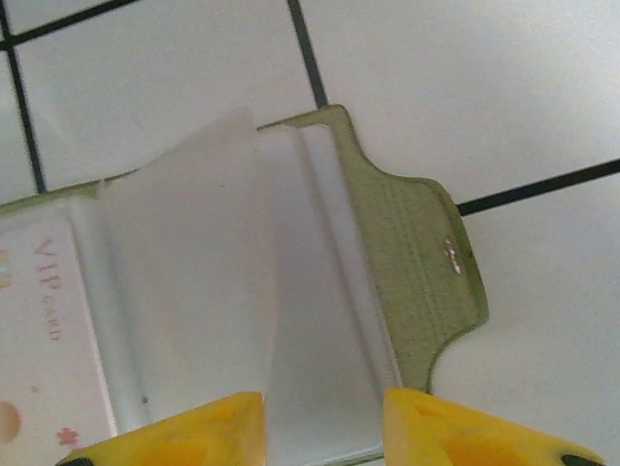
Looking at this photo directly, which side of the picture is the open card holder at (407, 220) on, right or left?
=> right
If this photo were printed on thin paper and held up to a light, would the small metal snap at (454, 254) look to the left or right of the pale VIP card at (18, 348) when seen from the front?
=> right
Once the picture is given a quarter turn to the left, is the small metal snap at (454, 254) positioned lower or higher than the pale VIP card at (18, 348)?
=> higher
